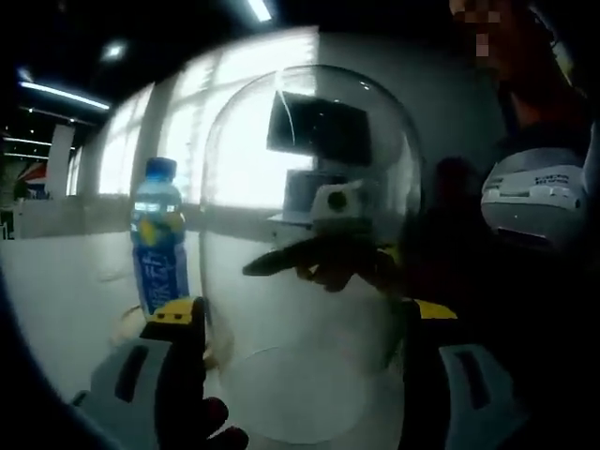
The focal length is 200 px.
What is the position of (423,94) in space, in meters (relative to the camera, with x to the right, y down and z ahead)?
(0.862, -0.907, 1.037)

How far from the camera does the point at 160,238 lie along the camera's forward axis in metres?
0.16

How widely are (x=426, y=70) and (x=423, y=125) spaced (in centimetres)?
56.2

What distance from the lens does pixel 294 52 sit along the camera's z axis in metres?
1.31

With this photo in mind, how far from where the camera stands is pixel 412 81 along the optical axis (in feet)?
3.44

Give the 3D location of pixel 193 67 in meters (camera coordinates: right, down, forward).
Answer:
(-1.331, -1.810, 1.570)

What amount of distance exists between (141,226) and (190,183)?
165.9 cm

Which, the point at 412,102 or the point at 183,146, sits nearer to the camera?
the point at 412,102

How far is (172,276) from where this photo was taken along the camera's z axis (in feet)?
0.57

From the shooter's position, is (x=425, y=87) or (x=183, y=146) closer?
(x=425, y=87)

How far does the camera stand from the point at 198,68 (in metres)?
1.55

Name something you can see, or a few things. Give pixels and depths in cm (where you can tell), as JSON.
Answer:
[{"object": "clear dome cover", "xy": [309, 253]}, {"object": "white table", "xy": [66, 291]}, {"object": "Mizone bottle", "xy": [157, 239], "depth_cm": 15.9}]

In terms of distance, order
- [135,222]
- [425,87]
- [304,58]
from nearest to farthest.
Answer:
1. [135,222]
2. [425,87]
3. [304,58]

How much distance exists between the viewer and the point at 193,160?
1.53 m

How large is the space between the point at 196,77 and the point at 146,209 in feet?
7.75

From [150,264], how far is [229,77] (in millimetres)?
1992

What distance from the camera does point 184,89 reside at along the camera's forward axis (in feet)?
5.22

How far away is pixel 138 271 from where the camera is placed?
0.495ft
